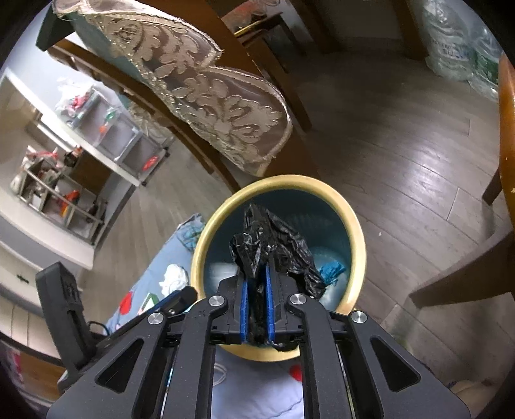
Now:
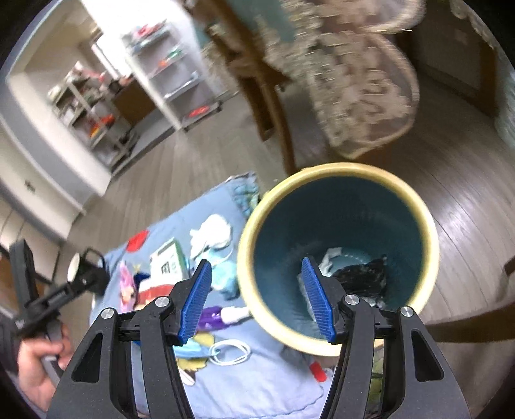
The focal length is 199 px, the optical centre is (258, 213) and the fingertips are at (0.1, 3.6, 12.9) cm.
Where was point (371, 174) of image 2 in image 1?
[281, 183]
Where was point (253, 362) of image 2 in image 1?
[232, 379]
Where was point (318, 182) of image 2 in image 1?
[241, 207]
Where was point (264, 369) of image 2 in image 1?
[244, 383]
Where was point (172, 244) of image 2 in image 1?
[149, 298]
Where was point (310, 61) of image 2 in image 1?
[181, 114]
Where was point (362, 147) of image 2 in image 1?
[260, 164]
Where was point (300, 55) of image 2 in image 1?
[175, 110]
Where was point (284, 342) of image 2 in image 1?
[249, 358]
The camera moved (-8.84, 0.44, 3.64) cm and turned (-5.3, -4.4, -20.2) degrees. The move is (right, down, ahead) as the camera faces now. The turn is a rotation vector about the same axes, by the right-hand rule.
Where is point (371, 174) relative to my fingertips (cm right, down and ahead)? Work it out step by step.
In image 1: (281, 183)
Lens distortion: too large to triangulate
Depth by eye ≈ 24.9 cm
Right of the camera ≈ 16.3 cm
Down from the camera ≈ -5.6 cm
Offset = (right, down, depth) - fingertips = (16.3, -5.6, 24.9) - (0.1, 3.6, 12.9) = (16.2, -9.2, 12.0) cm
Is that point where the fingertips would close? no
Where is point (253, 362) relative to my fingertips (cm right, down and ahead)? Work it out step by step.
In image 1: (232, 379)
Lens distortion: too large to triangulate
Depth by eye ≈ 19.6 cm
Right of the camera ≈ -0.6 cm
Down from the camera ≈ 18.6 cm
Offset = (right, down, depth) - fingertips = (-0.6, 18.6, 19.6) - (0.1, 3.6, 12.9) = (-0.7, 15.0, 6.7) cm
Is that point where the fingertips would close? no
